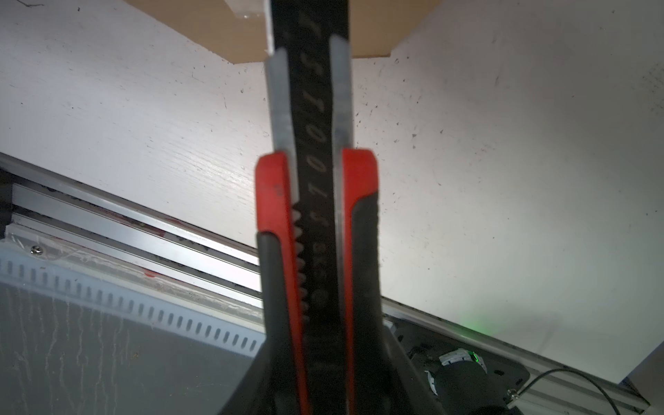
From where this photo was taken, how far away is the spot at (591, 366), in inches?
12.3 inches.
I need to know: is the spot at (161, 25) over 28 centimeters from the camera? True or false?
False.
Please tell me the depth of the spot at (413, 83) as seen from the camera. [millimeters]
202 millimeters.
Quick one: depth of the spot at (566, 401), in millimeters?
331 millimeters.
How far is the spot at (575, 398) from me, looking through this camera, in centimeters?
33.0 centimeters.
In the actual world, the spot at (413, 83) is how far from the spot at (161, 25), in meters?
0.210 meters.
